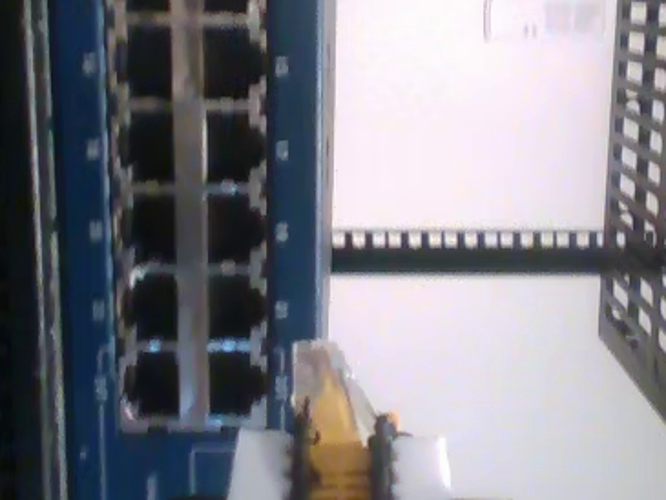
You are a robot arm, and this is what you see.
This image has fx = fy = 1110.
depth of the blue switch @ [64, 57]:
18.0 centimetres
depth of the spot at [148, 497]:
20.1 centimetres
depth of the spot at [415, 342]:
394.2 centimetres
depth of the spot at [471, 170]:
318.1 centimetres
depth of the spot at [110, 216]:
18.7 centimetres
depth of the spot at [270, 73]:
18.2 centimetres
